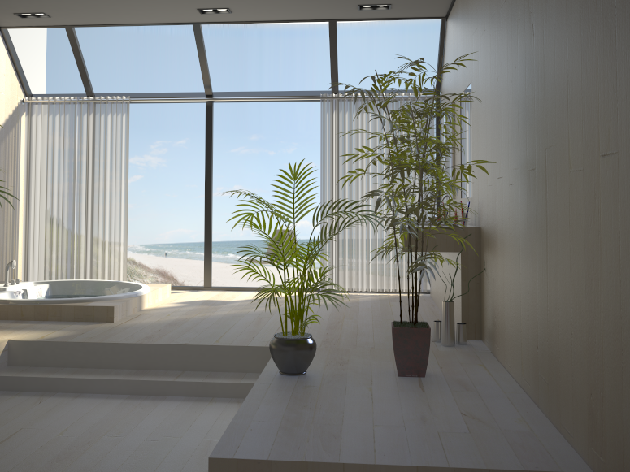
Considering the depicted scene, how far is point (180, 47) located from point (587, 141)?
53.0 ft

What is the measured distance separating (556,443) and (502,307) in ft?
4.65

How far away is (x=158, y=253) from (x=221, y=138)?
10.6 ft

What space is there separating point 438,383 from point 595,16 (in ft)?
6.78

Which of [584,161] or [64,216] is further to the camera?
[64,216]

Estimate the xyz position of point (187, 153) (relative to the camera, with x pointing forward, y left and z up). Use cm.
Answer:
(1769, 318, 206)

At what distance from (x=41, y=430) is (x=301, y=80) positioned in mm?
14943

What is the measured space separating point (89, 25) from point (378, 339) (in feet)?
14.6

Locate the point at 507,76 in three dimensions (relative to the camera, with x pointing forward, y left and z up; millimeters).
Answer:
(3975, -1071, 886)

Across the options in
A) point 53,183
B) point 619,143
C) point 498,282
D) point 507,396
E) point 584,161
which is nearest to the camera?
point 619,143

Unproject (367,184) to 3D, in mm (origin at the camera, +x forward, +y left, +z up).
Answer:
(7563, -545, 549)

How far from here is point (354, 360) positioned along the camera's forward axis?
4.37 metres

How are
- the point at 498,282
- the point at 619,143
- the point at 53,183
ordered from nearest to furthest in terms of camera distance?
the point at 619,143 → the point at 498,282 → the point at 53,183

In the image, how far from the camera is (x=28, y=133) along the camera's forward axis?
779 centimetres

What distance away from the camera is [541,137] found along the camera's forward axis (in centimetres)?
324

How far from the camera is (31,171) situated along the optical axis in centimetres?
778

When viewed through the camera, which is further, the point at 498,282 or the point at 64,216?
the point at 64,216

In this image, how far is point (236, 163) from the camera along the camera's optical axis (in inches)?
705

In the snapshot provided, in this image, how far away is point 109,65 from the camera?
1690cm

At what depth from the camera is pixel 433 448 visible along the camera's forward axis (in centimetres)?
282

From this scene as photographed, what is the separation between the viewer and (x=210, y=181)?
306 inches

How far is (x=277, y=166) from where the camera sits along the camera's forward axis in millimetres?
17984

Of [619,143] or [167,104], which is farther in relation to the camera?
[167,104]
